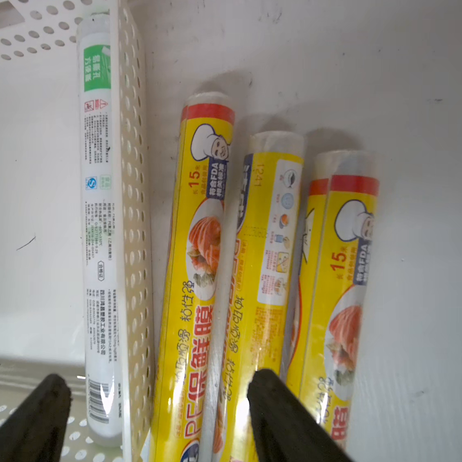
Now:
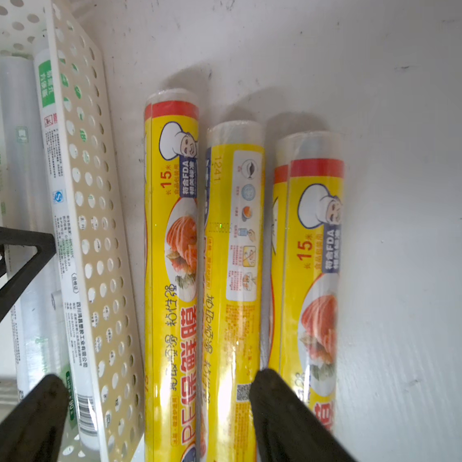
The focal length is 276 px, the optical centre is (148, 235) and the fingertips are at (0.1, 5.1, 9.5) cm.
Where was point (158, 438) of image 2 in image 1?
[168, 430]
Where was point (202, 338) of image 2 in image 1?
[226, 337]
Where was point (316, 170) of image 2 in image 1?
[355, 186]
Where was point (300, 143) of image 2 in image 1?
[340, 159]
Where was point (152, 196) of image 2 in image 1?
[179, 194]
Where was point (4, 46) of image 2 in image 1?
[49, 23]
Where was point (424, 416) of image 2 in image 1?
[426, 425]
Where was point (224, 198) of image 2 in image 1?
[263, 204]
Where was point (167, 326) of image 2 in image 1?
[181, 321]
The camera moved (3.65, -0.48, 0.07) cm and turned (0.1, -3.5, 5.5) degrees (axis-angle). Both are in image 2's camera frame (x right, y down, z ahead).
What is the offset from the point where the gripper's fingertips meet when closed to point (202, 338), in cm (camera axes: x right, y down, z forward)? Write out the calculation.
Same point in image 1: (226, 337)
Lens distortion: small
Without the rotation = (226, 337) rotated by (-0.1, 3.5, -5.5) degrees = (254, 331)
Parallax in x = 254 − 202 = 52 px
Pixels from centre = 254 − 148 = 106 px
Depth = (focal length × move right − pixels from centre × move ahead) / parallax = (276 × 3.65 − 106 × 0.07) / 52 = (1007.4 − 7.42) / 52 = 999.98 / 52 = 19.2 cm
Right of the camera ≈ 3.8 cm
Down from the camera ≈ 6.7 cm
Offset = (right, down, depth) − fingertips = (3.8, 6.7, 19.2) − (0.1, 5.1, 9.5) = (3.7, 1.6, 9.7) cm
Would the fingertips close on that exact spot? no
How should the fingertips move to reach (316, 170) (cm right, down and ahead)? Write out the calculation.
Same point in image 1: (355, 186)
Lens distortion: small
Without the rotation = (355, 186) rotated by (-0.1, 3.5, -5.5) degrees = (376, 163)
Parallax in x = 376 − 316 = 60 px
Pixels from centre = 376 − 148 = 228 px
Depth = (focal length × move right − pixels from centre × move ahead) / parallax = (276 × 3.65 − 228 × 0.07) / 60 = (1007.4 − 15.96) / 60 = 991.44 / 60 = 16.5 cm
Right of the camera ≈ 10.1 cm
Down from the camera ≈ -3.6 cm
Offset = (right, down, depth) − fingertips = (10.1, -3.6, 16.5) − (0.1, 5.1, 9.5) = (10.0, -8.7, 7.0) cm
Would the fingertips close on that exact spot? no
